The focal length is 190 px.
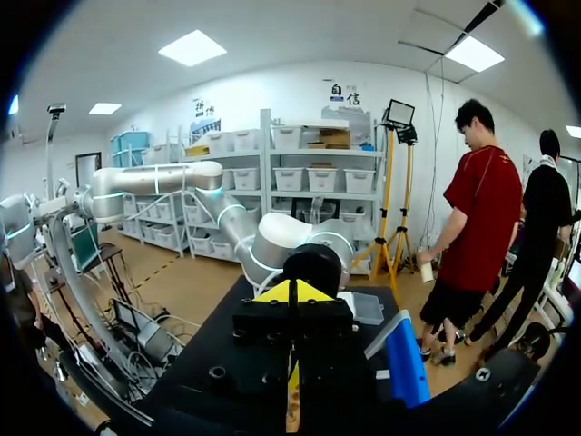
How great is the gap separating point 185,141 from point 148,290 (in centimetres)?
214.1

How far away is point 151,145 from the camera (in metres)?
2.67

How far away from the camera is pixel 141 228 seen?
8.618 feet

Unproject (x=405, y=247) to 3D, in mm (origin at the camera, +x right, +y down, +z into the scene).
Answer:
(1450, 459, 2173)

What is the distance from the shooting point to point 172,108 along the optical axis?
242.6 cm

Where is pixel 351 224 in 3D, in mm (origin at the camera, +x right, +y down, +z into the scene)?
(557, 120, 1799)

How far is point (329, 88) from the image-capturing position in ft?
6.44

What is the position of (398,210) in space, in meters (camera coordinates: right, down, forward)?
(1.289, -0.026, 2.136)

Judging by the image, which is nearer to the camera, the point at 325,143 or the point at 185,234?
the point at 325,143

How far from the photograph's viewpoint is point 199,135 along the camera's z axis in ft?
7.89

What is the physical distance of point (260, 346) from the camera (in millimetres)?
67

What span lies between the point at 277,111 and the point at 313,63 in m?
0.83

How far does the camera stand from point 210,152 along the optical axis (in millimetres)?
1954

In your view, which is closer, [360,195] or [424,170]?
[360,195]

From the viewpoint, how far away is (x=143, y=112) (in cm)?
256.2

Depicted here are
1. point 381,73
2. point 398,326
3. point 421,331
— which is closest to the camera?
point 398,326

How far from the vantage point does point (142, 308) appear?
1.28 metres

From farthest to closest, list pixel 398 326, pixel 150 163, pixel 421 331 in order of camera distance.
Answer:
pixel 150 163 → pixel 421 331 → pixel 398 326

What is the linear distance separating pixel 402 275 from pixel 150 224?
389.3cm

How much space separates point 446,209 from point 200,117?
3756 millimetres

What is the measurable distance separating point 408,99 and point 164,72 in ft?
10.60

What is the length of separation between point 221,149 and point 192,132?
105.8 centimetres
